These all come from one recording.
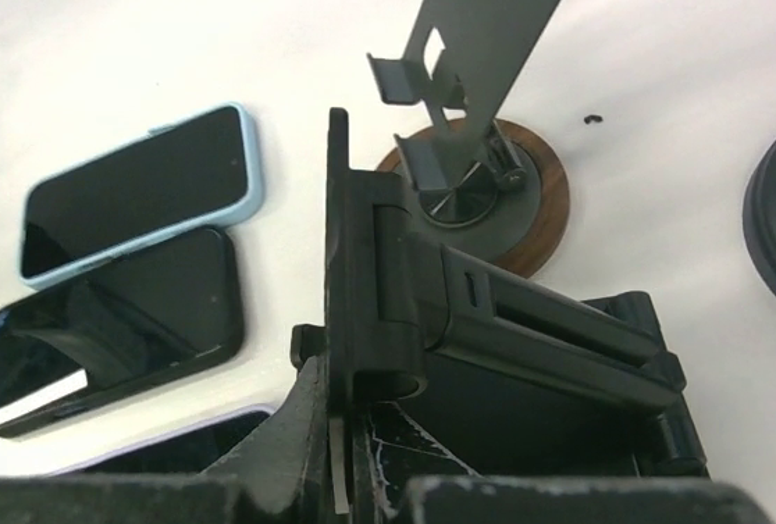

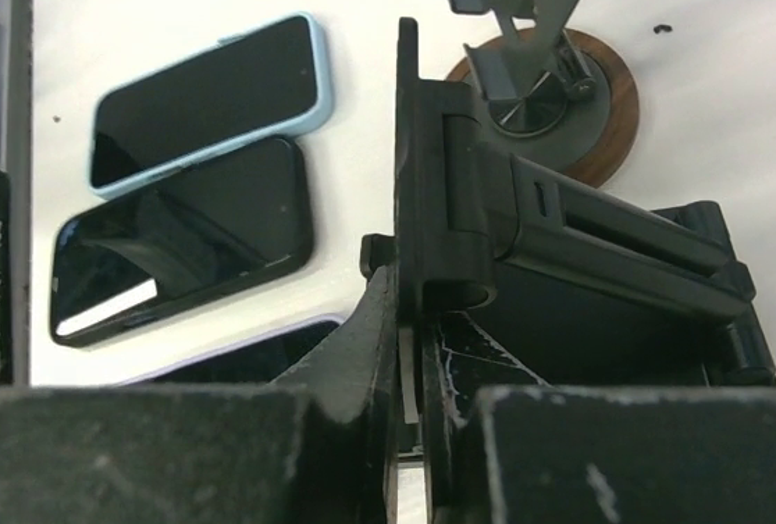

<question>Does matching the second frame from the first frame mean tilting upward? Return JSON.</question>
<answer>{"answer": "no"}</answer>
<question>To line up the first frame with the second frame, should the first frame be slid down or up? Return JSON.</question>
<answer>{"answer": "up"}</answer>
